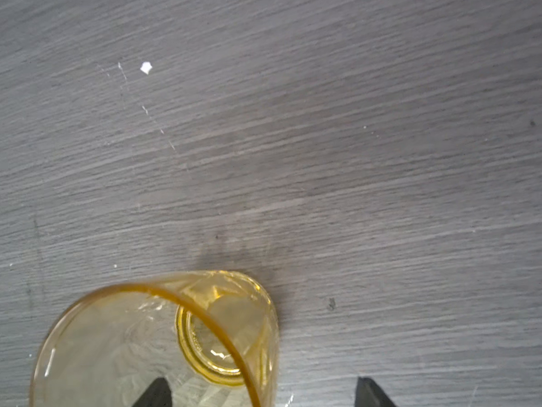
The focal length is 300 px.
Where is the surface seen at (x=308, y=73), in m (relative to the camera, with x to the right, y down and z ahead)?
(0.022, -0.071, 0.182)

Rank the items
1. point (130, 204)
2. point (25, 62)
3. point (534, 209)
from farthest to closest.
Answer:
point (25, 62) > point (130, 204) > point (534, 209)

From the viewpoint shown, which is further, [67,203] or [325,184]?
[67,203]

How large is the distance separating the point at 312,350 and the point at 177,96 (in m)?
0.17

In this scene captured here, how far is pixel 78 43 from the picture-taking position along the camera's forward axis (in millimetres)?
220

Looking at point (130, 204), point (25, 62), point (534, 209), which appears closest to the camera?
point (534, 209)

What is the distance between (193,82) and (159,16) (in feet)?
0.17

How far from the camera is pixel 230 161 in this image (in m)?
0.19

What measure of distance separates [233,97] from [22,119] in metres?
0.17

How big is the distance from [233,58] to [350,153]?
3.59 inches

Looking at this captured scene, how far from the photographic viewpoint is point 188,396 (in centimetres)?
18.9

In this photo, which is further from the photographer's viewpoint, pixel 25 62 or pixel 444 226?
pixel 25 62

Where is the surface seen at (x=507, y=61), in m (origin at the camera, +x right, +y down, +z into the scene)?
(0.122, -0.068, 0.160)

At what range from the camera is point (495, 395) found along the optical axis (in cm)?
15.2

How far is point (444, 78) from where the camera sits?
166 mm

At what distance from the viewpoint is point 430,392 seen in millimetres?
159

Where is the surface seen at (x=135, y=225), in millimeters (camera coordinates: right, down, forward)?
(-91, 14, 203)

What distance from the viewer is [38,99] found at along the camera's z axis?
0.23 m

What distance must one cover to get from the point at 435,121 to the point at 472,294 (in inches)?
3.46

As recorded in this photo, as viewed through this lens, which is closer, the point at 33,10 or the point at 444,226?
the point at 444,226

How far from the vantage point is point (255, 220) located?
18.4cm

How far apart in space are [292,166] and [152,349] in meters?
0.14

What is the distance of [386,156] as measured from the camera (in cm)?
17.0
